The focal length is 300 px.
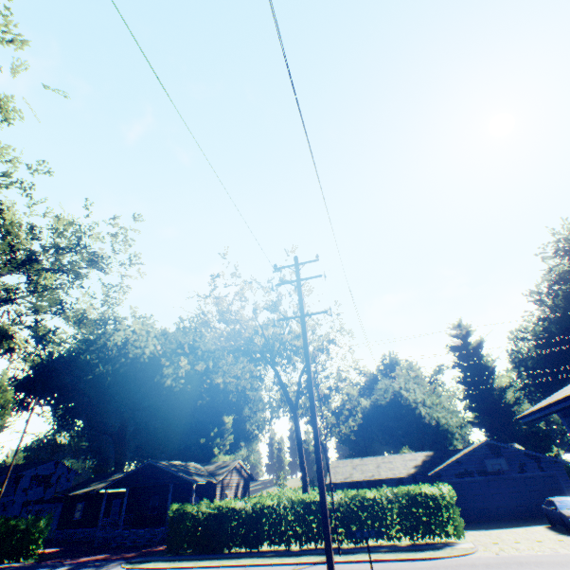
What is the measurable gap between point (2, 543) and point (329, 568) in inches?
1279

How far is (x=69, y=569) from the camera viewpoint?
65.8 feet

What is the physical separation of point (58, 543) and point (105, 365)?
26614 millimetres

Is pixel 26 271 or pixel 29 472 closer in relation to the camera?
pixel 26 271

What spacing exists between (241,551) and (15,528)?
65.5 feet

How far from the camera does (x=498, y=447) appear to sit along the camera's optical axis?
90.5 ft

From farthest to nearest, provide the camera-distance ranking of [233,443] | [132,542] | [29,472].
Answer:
[233,443] > [29,472] > [132,542]

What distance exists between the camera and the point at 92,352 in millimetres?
55590

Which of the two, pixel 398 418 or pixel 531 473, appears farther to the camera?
pixel 398 418

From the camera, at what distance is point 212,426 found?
58.4m

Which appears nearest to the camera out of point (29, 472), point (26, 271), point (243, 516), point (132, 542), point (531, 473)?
point (26, 271)

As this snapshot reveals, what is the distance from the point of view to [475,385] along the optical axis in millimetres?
45680

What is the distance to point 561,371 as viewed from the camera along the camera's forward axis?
40.9 m

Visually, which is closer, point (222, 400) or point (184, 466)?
point (184, 466)

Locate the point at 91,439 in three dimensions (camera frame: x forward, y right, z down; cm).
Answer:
(6779, -4287, 3437)

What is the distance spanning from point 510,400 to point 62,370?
77.3 m

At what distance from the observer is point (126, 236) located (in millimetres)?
23397

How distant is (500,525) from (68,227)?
3464 cm

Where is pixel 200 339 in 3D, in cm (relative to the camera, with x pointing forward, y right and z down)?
(6206, -1733, 1123)

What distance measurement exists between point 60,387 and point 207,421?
2620 centimetres

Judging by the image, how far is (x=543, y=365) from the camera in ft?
145

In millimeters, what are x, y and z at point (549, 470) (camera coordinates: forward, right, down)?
(25935, 22403, 15736)

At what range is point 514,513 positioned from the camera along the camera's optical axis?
82.7 feet
